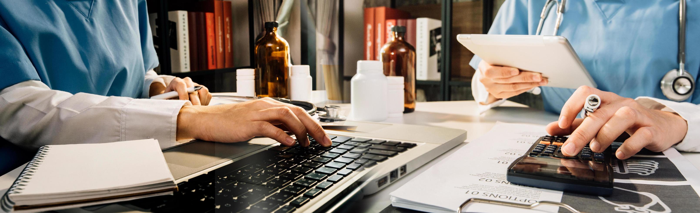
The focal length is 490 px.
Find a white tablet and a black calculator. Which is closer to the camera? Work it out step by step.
White tablet: pixel (533, 57), depth ≈ 75.7 cm
Black calculator: pixel (563, 169), depth ≈ 45.1 cm
Compare the depths: 45.1 < 75.7
Closer: black calculator
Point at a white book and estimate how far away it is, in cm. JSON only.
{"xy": [428, 48], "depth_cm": 164.8}
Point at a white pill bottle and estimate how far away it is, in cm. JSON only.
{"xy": [369, 92], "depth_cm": 85.6}
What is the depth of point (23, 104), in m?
0.550
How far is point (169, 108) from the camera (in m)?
0.582
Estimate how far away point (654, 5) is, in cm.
89.6
